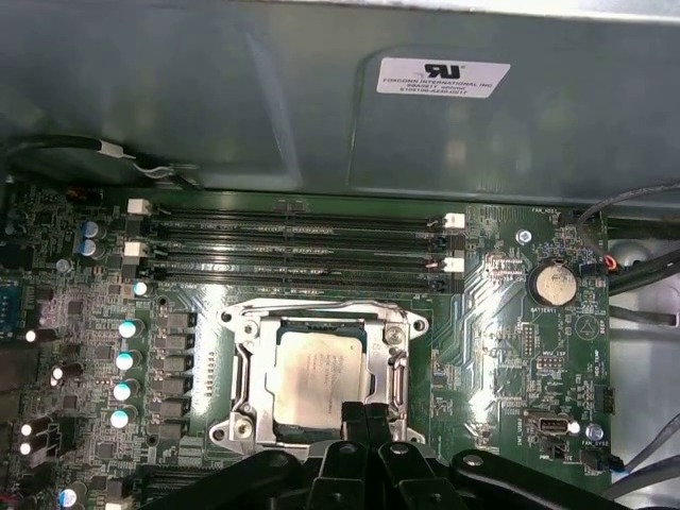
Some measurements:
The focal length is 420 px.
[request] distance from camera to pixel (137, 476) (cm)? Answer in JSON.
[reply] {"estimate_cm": 18.7}
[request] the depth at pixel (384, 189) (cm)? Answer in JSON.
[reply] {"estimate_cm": 20.6}
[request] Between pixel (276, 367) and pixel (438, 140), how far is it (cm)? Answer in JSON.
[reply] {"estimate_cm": 12.2}
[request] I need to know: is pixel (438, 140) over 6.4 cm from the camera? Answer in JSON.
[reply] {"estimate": true}
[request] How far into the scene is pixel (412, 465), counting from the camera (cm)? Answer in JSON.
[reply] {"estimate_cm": 10.7}
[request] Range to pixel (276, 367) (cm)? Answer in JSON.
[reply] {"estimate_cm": 19.7}
